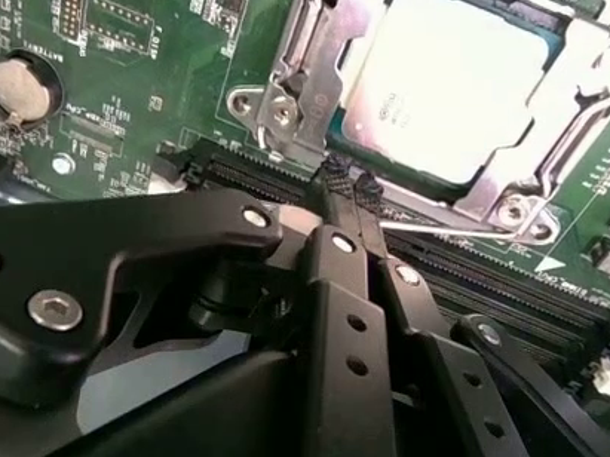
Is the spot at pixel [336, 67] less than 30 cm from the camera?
Yes.
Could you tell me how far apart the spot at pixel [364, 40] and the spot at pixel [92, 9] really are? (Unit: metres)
0.08 m.
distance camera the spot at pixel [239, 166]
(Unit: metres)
0.18 m.
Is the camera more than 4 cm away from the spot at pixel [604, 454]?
Yes.
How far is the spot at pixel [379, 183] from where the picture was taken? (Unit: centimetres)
17 cm.
